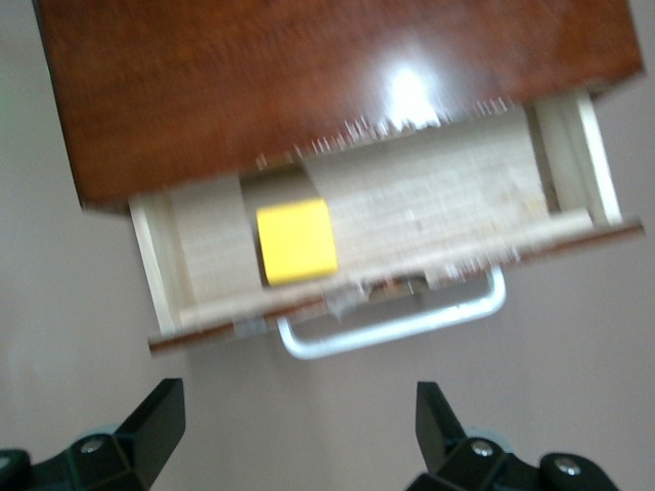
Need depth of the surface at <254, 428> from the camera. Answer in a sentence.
The surface at <254, 428> sits 44.1 centimeters from the camera.

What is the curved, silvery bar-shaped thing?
A drawer handle

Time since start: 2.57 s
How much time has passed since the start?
2.57 seconds have passed since the start.

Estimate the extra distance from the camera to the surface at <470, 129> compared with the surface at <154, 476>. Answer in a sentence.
The offset in depth of the surface at <470, 129> relative to the surface at <154, 476> is 24.8 centimeters.

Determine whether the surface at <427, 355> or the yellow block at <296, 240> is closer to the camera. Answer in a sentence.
Weighing the surface at <427, 355> against the yellow block at <296, 240> for camera distance, the nearer is the yellow block at <296, 240>.

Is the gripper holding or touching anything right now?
No, the gripper is open and isn't holding or touching anything.

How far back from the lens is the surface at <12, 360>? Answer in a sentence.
The surface at <12, 360> is at a depth of 44.5 centimeters.

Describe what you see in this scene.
A small piece of furniture with a glossy reddish-brown wooden top stands on a plain greyish surface, with its drawer pulled open. A yellow block is in the pale drawer, which has a silvery handle on its front. Two black gripper fingers show at the bottom of the view.

